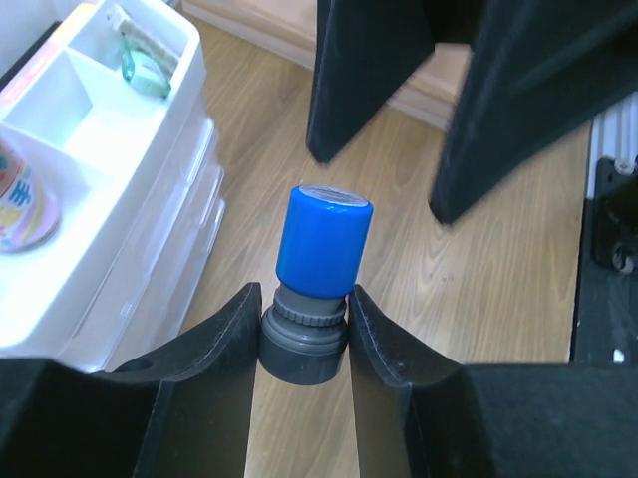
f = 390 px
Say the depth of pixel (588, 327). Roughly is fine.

The depth is 47 cm.

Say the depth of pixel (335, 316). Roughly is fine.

The depth is 13 cm.

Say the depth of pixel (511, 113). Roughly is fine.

The depth is 11 cm.

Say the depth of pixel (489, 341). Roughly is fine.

The depth is 45 cm.

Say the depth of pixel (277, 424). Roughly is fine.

The depth is 38 cm.

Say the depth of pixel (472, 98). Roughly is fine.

The depth is 10 cm.

